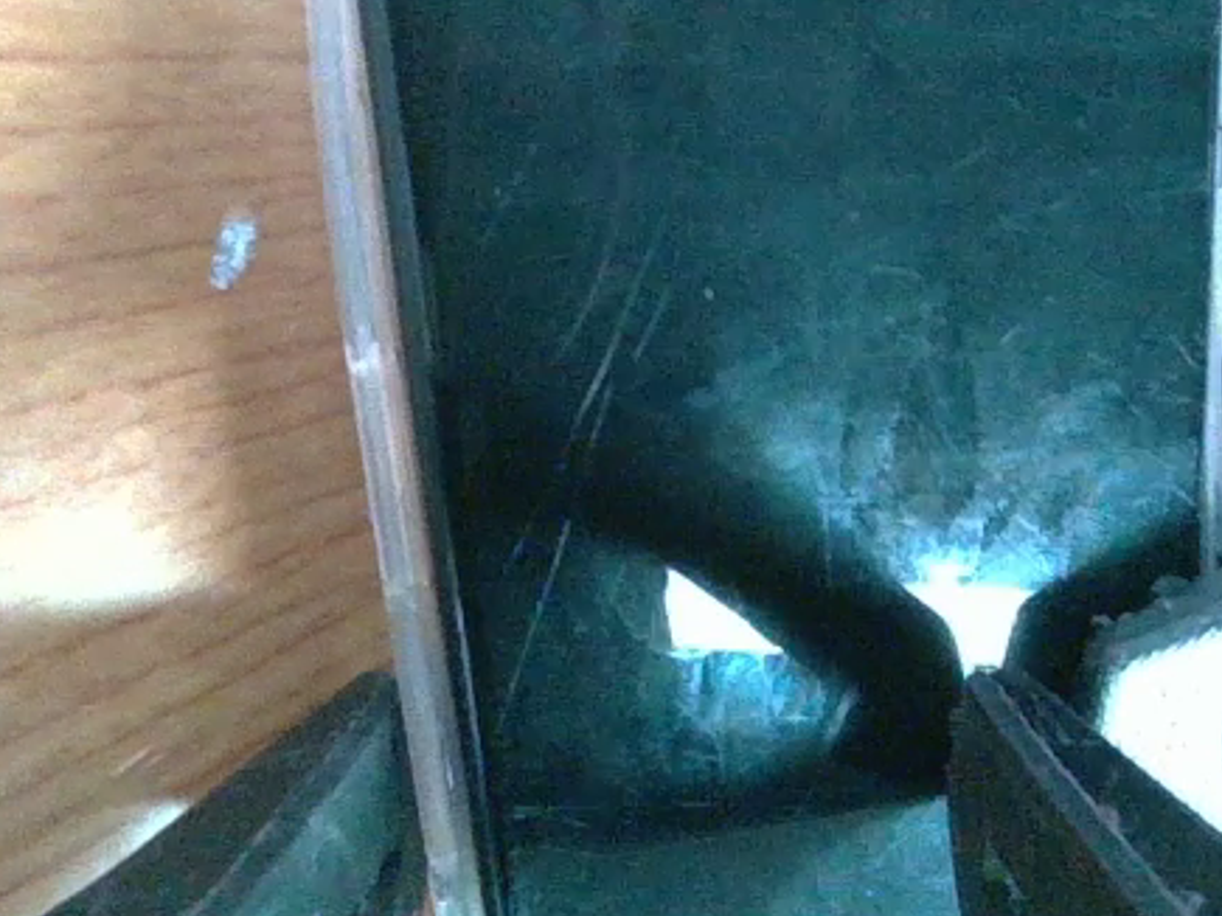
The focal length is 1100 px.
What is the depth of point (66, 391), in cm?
7.5
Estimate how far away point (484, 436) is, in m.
0.083
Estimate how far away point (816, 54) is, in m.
0.086
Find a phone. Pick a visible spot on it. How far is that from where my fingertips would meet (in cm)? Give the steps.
Where the fingertips would meet: pixel (689, 740), depth ≈ 9.5 cm
Phone: pixel (768, 23), depth ≈ 8.4 cm
Forward = object depth - fingertip depth = 8.4 - 9.5 = -1.1 cm
Right of the fingertips ≈ 0.6 cm
Down from the fingertips ≈ -5.9 cm
Distance = √(forward² + right² + down²) = √((-1.1)² + 0.6² + (-5.9)²) = 6.0 cm
